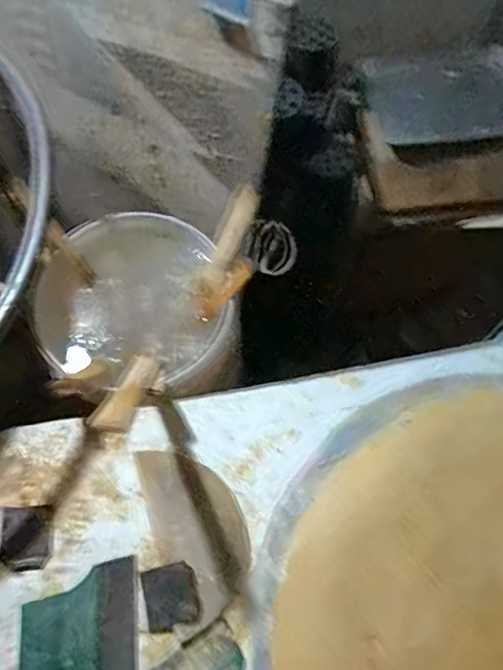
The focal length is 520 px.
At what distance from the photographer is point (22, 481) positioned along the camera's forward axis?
620 mm

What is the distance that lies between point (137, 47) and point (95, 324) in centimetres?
40.3

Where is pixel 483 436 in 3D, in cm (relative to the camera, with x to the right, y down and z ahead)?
(26.7, 11.8, 62.2)

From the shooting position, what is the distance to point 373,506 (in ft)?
1.933

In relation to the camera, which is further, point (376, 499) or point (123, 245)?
point (123, 245)

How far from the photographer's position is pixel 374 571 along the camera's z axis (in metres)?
0.560

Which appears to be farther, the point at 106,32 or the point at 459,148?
the point at 459,148

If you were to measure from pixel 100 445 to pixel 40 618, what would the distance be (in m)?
0.197

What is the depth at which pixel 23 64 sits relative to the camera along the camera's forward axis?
0.880 meters

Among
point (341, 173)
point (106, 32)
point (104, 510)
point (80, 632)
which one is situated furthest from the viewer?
point (341, 173)

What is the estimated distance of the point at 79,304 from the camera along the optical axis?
771mm

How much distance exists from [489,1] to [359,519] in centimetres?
109.1

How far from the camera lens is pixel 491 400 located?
0.651 m

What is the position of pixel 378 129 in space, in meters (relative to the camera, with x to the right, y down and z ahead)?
(0.246, -0.401, 1.039)

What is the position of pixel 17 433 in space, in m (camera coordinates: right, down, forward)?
(-0.293, 0.123, 0.640)

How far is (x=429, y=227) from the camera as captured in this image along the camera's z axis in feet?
3.649

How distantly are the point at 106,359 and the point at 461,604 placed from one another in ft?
1.667

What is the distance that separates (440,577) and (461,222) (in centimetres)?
75.9

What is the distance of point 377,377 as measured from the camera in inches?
27.69

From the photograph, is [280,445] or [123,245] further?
[123,245]

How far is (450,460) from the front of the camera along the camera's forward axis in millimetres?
607

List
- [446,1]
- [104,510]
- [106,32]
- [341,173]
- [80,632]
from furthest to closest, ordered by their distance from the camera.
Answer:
[446,1] > [341,173] > [106,32] > [104,510] > [80,632]

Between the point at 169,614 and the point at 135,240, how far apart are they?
0.507 metres
